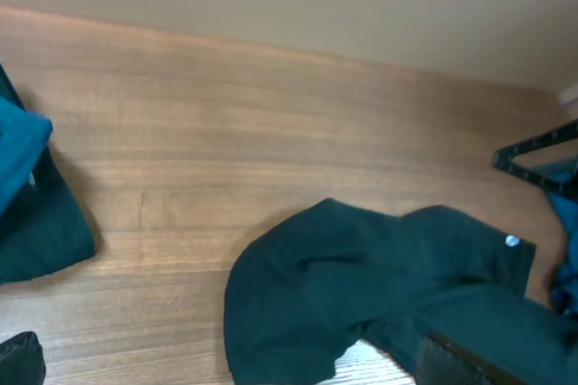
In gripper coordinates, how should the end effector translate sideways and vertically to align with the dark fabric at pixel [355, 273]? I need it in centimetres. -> Aligning the claw with the dark fabric at pixel [355, 273] in the gripper frame takes 15.6 centimeters right and 21.3 centimeters down.
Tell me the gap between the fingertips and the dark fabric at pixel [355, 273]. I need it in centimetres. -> Distance from the claw tips to the dark fabric at pixel [355, 273] is estimated at 43.0 centimeters.
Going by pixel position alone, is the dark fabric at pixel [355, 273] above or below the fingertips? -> The dark fabric at pixel [355, 273] appears above the fingertips in the picture.
